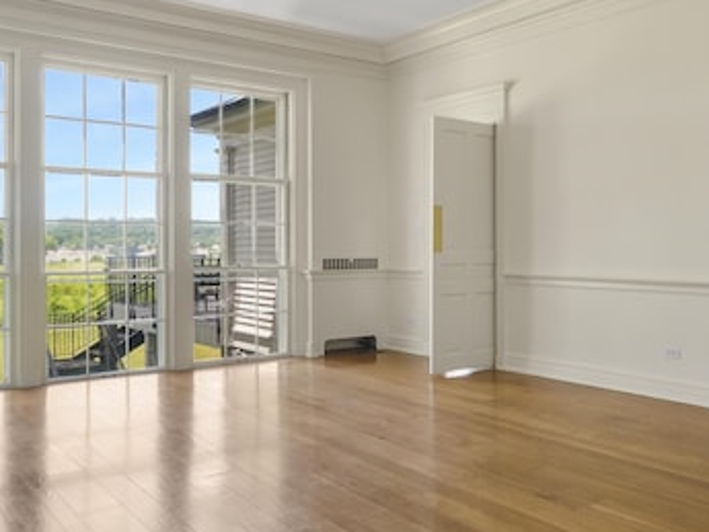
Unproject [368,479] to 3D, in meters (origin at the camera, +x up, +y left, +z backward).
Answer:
(-1.04, -0.08, -3.54)

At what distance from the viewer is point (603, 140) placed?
18.3ft

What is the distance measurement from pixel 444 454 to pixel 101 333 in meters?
3.88

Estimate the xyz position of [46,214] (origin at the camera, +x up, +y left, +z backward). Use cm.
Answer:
(44, 256, -640)

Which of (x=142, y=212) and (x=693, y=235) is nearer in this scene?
(x=693, y=235)

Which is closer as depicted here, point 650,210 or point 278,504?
point 278,504

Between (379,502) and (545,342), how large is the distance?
330cm

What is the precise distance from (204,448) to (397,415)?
50.9 inches

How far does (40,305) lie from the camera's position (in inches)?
247

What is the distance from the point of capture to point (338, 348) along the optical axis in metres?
7.83

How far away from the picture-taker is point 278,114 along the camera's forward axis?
7.67 m

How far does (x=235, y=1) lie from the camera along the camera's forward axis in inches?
253

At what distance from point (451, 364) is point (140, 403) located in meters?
2.55

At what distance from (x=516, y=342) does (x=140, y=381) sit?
10.8 ft

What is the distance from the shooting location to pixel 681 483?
330cm

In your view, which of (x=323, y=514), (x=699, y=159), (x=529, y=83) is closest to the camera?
(x=323, y=514)

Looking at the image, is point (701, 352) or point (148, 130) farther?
point (148, 130)

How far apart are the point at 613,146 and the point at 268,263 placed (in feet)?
12.3

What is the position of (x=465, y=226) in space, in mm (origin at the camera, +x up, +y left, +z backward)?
(352, -1008, -6396)

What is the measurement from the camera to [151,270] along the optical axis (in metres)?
6.87

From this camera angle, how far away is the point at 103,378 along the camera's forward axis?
653 centimetres

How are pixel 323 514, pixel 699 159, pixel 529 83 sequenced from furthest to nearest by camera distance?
pixel 529 83, pixel 699 159, pixel 323 514

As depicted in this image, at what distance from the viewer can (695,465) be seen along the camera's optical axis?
11.7 ft
